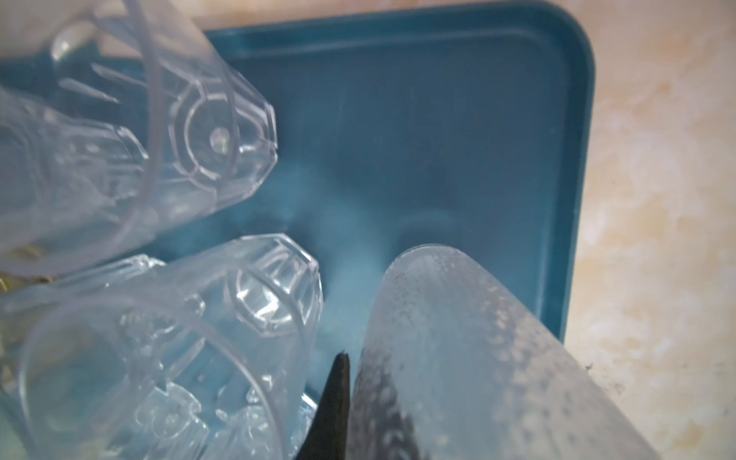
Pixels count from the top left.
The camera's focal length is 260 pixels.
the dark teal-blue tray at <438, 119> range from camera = 0.14 metres
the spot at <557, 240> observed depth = 0.14 metres
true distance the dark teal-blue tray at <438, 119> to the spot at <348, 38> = 0.06 metres
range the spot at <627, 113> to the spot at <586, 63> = 0.03 metres
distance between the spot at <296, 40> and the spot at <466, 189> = 0.12 metres
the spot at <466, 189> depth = 0.14 metres
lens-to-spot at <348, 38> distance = 0.13 metres
